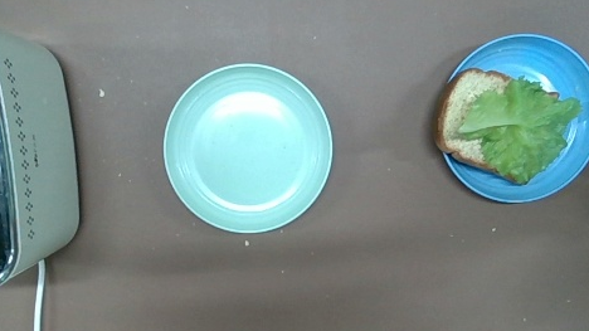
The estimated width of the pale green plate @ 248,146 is 19.8 cm.
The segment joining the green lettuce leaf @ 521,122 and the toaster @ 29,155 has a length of 51.6 cm.
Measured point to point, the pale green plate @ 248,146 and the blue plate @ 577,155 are 39.5 cm apart.
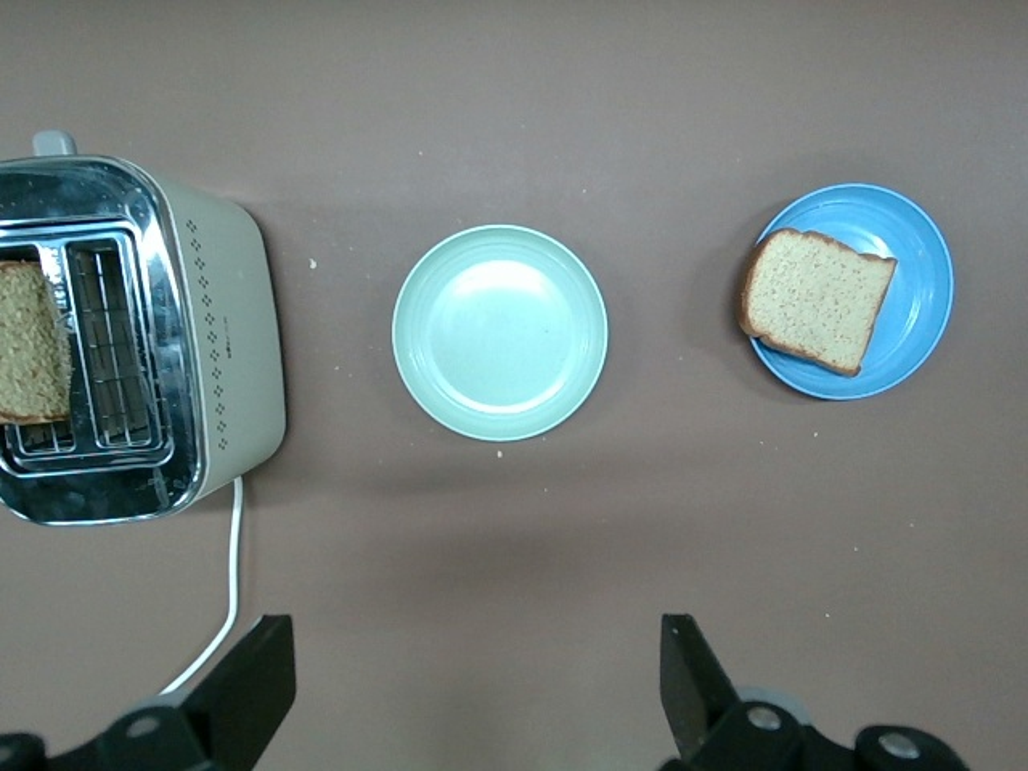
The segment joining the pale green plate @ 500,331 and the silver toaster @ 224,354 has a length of 23.9 cm.
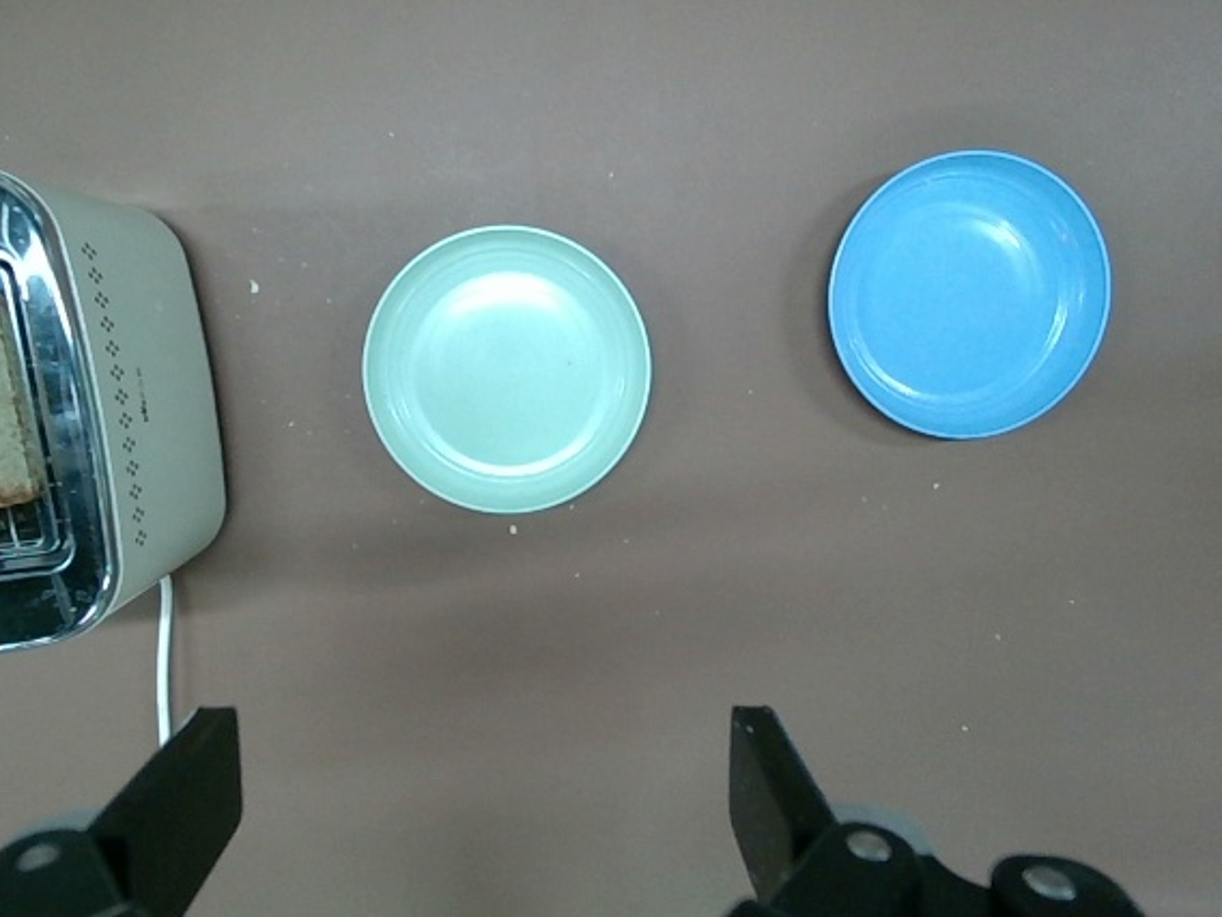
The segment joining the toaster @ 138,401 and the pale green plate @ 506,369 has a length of 23.7 cm.
